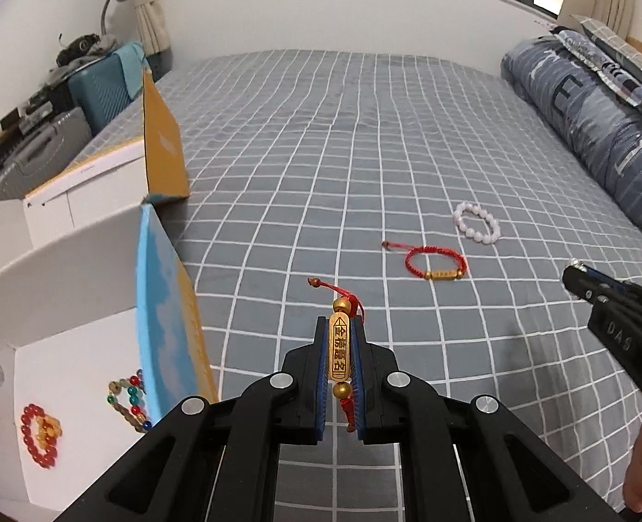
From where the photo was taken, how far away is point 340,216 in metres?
0.359

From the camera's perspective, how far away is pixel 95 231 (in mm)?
184

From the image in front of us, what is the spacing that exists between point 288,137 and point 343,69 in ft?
1.634

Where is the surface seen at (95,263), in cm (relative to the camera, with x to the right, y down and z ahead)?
(-21.1, 0.3, 20.5)

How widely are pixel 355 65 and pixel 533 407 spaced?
1033mm

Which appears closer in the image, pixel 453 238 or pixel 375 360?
pixel 375 360

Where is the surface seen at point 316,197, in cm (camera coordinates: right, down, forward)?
(-0.7, -8.8, 38.6)

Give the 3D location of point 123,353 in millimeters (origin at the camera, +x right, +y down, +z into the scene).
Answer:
(-205, 94, 230)

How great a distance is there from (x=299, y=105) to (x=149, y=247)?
606mm

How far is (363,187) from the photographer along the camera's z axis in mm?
405

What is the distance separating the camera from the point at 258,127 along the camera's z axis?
1.857 ft

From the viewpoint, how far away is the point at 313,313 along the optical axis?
0.266 meters

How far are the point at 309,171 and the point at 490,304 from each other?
32.2 cm

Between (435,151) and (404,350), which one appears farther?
(435,151)

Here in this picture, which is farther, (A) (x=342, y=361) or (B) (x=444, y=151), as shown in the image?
(B) (x=444, y=151)

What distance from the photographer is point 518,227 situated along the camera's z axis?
0.345 meters

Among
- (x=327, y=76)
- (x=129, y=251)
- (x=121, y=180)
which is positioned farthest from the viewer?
(x=327, y=76)

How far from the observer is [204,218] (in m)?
0.357

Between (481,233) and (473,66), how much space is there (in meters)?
0.998

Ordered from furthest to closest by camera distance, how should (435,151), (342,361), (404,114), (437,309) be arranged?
1. (404,114)
2. (435,151)
3. (437,309)
4. (342,361)

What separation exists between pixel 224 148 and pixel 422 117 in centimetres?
47.2

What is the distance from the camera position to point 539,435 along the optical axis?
0.166 m

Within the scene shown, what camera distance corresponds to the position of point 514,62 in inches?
27.65
